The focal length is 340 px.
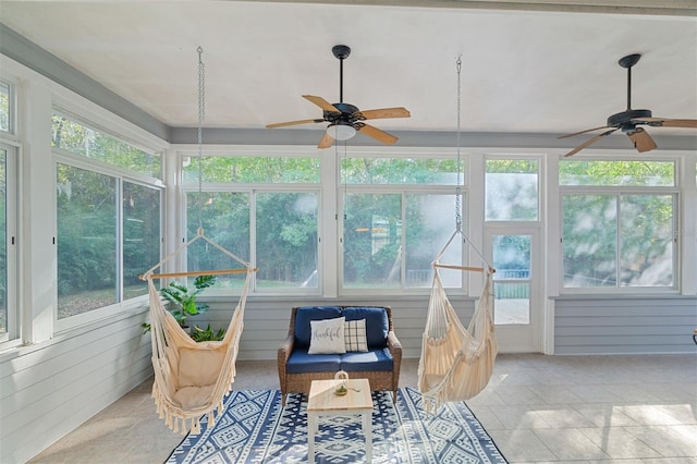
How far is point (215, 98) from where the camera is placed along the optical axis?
10.8 feet

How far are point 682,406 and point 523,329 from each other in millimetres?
1631

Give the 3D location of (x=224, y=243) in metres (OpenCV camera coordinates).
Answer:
(-1.56, 0.14, 4.26)

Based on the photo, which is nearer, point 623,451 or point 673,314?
point 623,451

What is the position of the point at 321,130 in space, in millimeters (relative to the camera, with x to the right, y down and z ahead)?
(-337, -1285, 4270)

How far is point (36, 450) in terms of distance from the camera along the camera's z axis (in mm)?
2330

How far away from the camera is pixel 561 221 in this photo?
443 cm

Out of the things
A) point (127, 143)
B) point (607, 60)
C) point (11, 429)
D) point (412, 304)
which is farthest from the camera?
point (412, 304)

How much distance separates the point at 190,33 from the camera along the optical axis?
2242 millimetres

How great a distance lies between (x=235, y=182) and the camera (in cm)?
427

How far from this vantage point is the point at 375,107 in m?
3.49

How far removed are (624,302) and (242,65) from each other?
5276 mm

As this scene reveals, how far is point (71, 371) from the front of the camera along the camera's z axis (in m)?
2.62

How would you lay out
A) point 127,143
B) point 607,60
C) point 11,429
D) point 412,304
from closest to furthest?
point 11,429 → point 607,60 → point 127,143 → point 412,304

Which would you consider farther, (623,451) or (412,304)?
(412,304)

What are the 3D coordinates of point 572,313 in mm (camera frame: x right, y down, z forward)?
(2927, 1061, 4426)

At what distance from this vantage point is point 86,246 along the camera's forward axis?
291 cm

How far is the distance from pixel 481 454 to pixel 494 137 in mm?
3559

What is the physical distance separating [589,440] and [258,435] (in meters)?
2.47

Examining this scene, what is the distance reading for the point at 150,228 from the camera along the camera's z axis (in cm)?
388

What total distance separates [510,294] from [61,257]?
4796mm

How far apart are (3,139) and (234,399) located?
2638 millimetres

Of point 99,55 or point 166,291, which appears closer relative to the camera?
point 99,55
